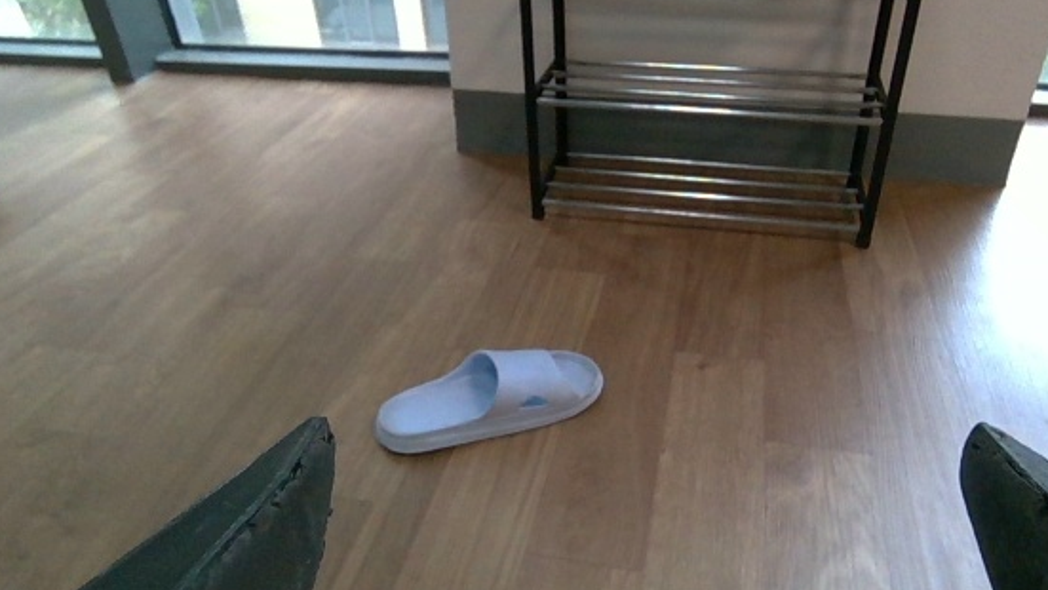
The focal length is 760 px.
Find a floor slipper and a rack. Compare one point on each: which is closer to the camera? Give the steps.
Floor slipper: at (503, 393), depth ≈ 79.2 cm
Rack: at (668, 189), depth ≈ 128.2 cm
Compare the depths: 79.2 < 128.2
Closer to the camera: floor slipper
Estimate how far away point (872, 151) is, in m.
1.268
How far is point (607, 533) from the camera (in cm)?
70.0
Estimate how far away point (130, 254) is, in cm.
112.9
